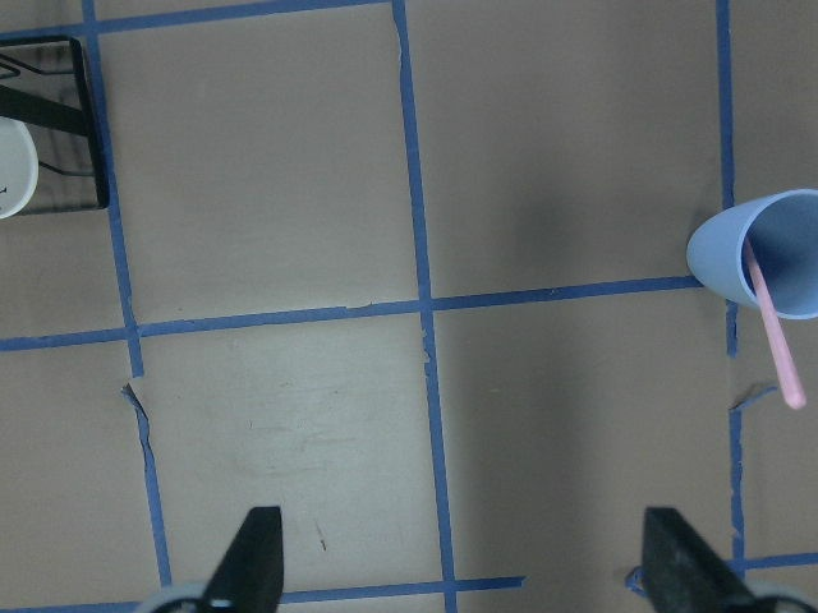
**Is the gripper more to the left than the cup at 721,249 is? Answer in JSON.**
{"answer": true}

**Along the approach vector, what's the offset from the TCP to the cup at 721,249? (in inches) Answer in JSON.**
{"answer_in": 9.2}

